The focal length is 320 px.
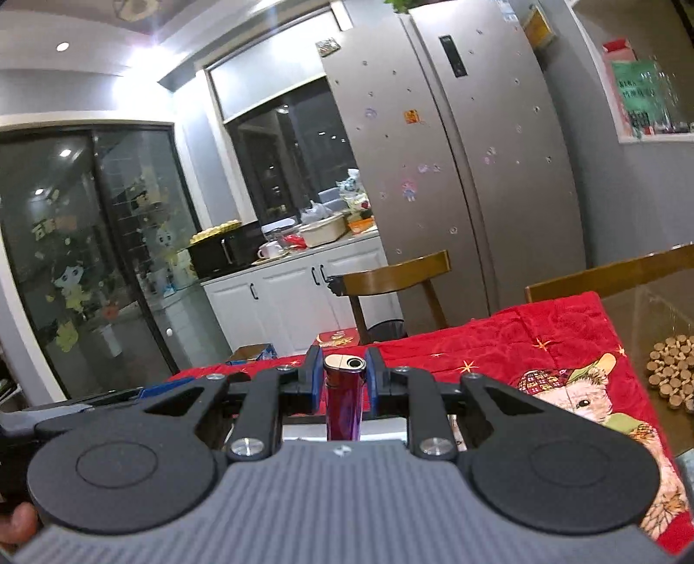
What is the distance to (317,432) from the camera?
391 mm

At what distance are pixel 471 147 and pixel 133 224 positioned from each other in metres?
2.053

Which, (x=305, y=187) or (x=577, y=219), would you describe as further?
(x=305, y=187)

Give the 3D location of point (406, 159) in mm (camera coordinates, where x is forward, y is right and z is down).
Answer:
(1264, 258, -481)

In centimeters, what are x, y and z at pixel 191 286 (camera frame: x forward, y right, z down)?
(226.8, -116.5, 8.3)

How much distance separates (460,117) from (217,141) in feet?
6.138

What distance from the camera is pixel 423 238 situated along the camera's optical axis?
135.4 centimetres

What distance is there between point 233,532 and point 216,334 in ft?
8.537

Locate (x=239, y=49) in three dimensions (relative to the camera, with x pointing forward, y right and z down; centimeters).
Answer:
(197.5, -81.7, -176.9)

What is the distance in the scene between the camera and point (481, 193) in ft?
4.029

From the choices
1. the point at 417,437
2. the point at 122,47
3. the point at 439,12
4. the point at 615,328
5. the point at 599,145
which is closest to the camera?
the point at 417,437

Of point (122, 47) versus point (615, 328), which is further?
point (122, 47)

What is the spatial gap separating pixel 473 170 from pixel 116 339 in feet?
6.841

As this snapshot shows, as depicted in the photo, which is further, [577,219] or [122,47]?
[122,47]

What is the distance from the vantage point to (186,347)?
2.089 metres

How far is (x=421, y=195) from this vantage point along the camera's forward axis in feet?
4.260

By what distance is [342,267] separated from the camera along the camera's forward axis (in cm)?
187.6

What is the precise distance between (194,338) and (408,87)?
6.938 feet

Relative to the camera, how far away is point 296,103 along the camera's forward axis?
2.101m

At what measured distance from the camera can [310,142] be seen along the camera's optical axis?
217.7cm

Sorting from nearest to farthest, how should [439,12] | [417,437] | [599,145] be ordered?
[417,437], [599,145], [439,12]

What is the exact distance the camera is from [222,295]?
2.163 metres

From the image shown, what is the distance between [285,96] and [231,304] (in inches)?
61.39
